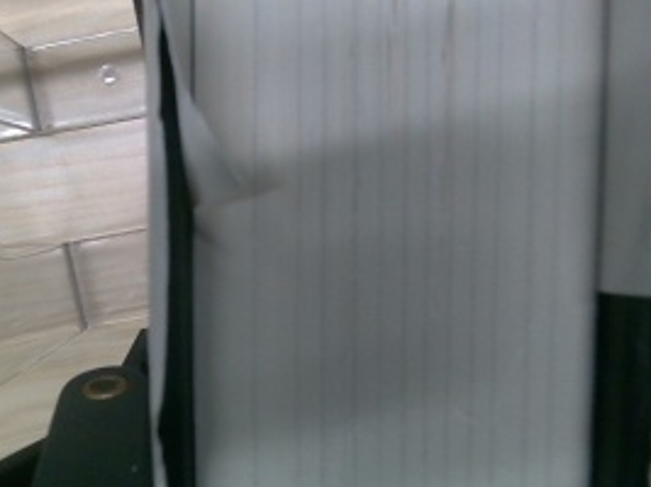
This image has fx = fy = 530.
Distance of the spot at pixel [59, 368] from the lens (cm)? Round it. The range from the camera to the spot at pixel [59, 368] is 26 centimeters.
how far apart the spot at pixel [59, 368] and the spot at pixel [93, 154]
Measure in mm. The distance separating the spot at pixel [59, 368] and the spot at pixel [93, 154] is roughly 114 millimeters.
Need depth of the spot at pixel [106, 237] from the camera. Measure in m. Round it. Relative to the camera, the spot at pixel [106, 237] sits at a depth of 0.26 meters.
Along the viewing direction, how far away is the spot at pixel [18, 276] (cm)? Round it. The depth of the spot at pixel [18, 276] is 26 centimeters.
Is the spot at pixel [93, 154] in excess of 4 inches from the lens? yes
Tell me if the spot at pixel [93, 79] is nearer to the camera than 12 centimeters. no
